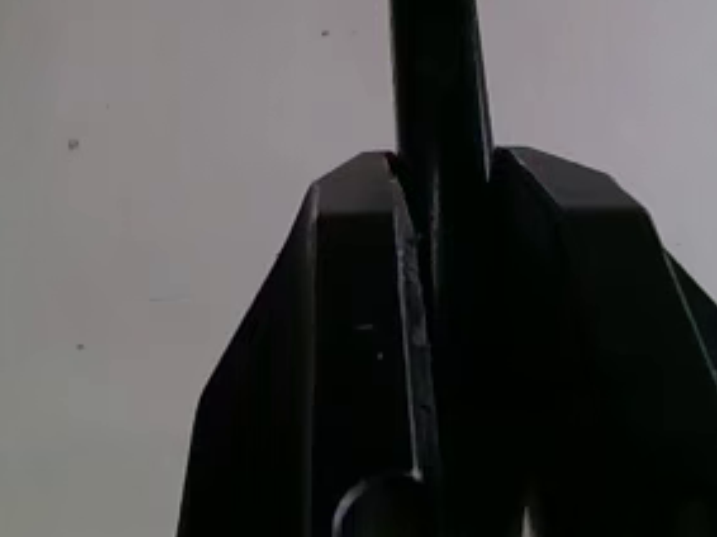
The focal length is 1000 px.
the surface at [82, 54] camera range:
7.4 inches
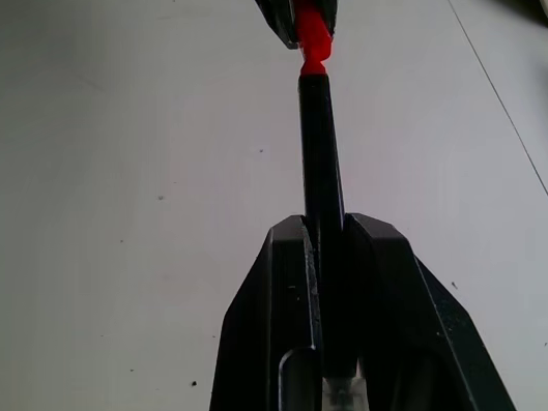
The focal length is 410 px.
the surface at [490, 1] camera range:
14.5 inches
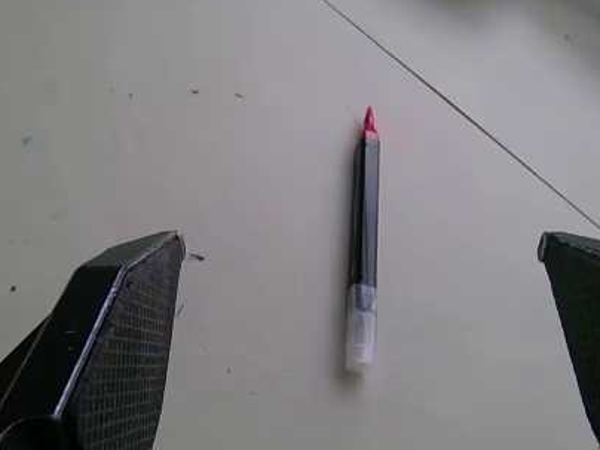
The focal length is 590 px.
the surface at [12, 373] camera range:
2.5 inches
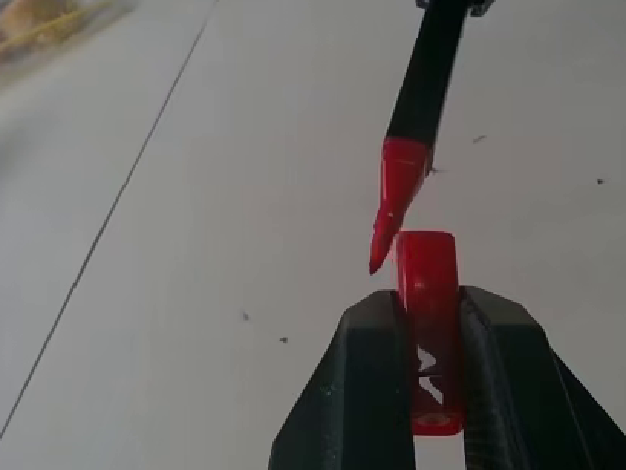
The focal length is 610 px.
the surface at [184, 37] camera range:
17.1 inches
